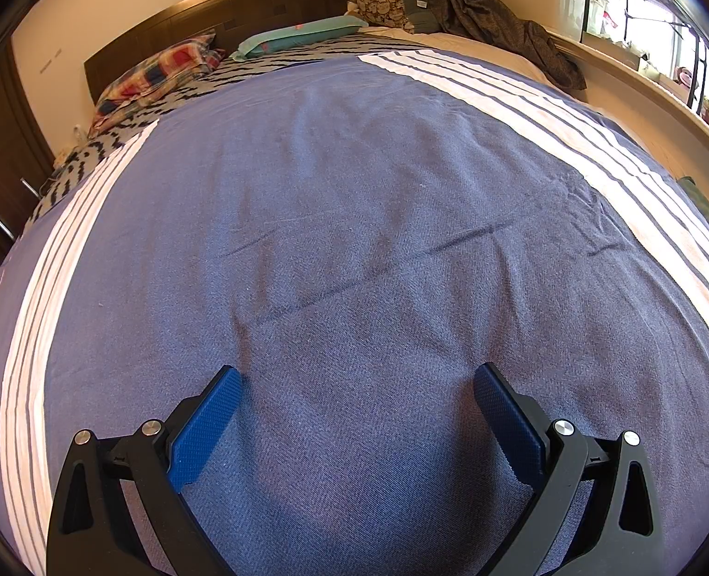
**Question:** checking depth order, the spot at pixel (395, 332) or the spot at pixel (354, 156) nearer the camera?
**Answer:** spot at pixel (395, 332)

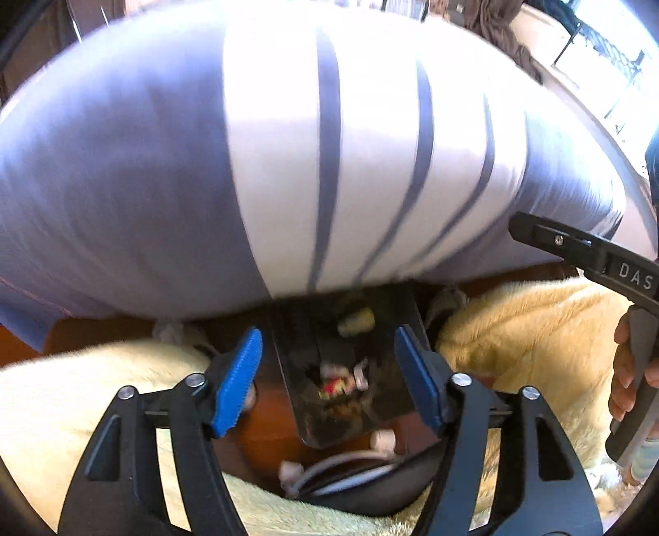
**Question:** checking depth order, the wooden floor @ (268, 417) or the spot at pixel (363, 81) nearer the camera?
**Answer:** spot at pixel (363, 81)

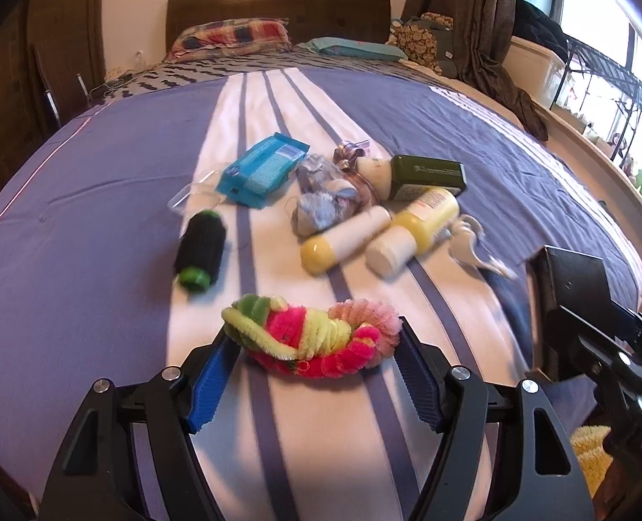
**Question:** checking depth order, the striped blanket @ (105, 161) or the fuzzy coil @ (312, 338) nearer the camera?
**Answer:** fuzzy coil

